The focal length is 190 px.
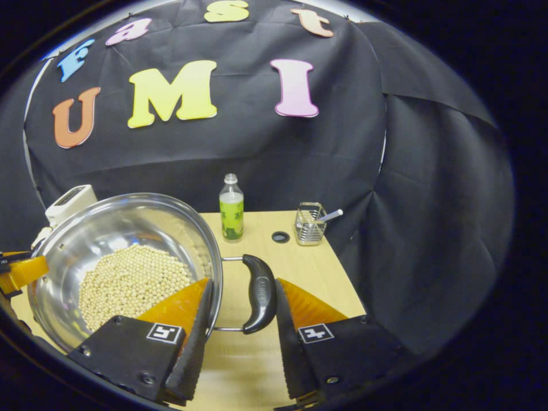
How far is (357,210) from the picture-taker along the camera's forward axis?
3.058ft

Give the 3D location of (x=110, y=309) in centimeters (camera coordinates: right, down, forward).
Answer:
(-19.2, 14.8, 12.0)

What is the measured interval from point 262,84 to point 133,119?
52.0 centimetres

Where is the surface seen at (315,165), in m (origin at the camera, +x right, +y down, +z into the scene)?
(0.183, -0.189, 0.753)

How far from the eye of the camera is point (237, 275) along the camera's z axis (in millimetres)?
405

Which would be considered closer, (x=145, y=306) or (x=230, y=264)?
(x=145, y=306)

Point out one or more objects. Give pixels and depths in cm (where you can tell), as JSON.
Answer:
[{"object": "green bottle", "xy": [231, 208], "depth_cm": 44.4}, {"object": "wire rack", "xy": [310, 226]}]

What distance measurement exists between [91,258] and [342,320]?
1.072ft

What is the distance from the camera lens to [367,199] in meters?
0.909

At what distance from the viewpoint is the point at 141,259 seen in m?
0.200

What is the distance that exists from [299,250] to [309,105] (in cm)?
59.4

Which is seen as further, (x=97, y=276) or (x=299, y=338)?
(x=97, y=276)

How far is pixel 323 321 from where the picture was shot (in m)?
0.081

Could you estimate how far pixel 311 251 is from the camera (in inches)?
20.13

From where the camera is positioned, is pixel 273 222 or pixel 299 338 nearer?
pixel 299 338

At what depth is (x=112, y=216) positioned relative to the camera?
0.198m

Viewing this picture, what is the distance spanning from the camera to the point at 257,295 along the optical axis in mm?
121

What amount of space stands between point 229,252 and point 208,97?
0.611 metres
